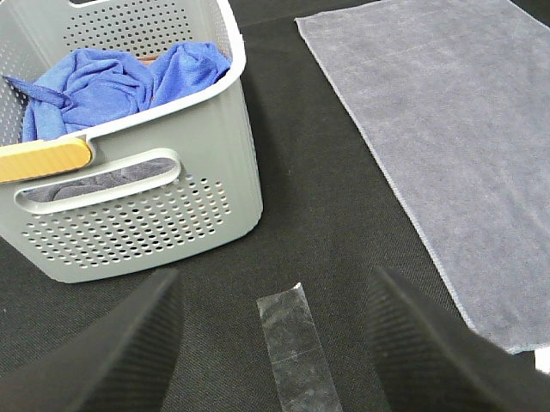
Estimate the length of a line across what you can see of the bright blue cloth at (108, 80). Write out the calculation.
Real size ≈ 23.5 cm
Opposite edges: (25, 106), (216, 48)
Apparent size = √((216 - 25)² + (106 - 48)²) = 200 px
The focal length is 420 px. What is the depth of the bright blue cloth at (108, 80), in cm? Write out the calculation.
Distance from the camera = focal length · real size / apparent size = 420 · 23.5 / 200 = 49.4 cm
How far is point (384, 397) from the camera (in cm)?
32.7
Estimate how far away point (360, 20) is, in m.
0.691
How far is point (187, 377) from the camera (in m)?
0.356
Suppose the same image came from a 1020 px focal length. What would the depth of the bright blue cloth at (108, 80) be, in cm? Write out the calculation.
Distance from the camera = focal length · real size / apparent size = 1020 · 23.5 / 200 = 119.8 cm
